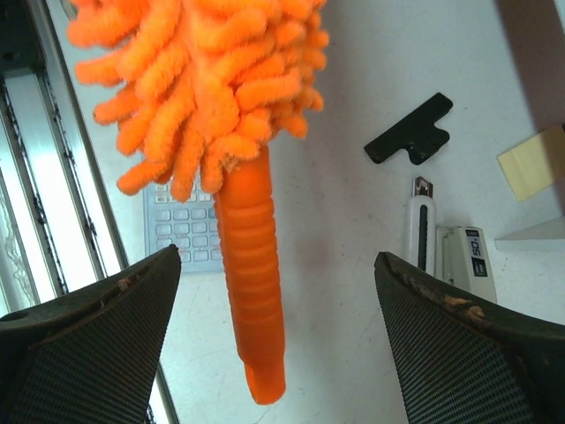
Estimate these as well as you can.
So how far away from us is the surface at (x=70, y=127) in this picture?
The surface at (x=70, y=127) has a depth from the camera of 26.7 centimeters.
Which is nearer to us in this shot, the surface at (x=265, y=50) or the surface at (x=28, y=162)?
Of the surface at (x=265, y=50) and the surface at (x=28, y=162), the lower depth value goes to the surface at (x=265, y=50).
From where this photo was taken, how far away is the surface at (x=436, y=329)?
From the viewpoint of this photo, the surface at (x=436, y=329) is 8.7 centimeters away.
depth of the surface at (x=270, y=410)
The camera depth at the surface at (x=270, y=410) is 27.8 centimeters.
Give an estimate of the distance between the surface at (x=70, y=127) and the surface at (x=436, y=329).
The surface at (x=70, y=127) and the surface at (x=436, y=329) sit about 28.7 centimeters from each other.
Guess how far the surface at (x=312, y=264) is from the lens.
The surface at (x=312, y=264) sits 29.6 centimeters from the camera.
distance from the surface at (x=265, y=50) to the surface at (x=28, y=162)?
A string stretched from the surface at (x=265, y=50) to the surface at (x=28, y=162) would measure 24.4 centimeters.
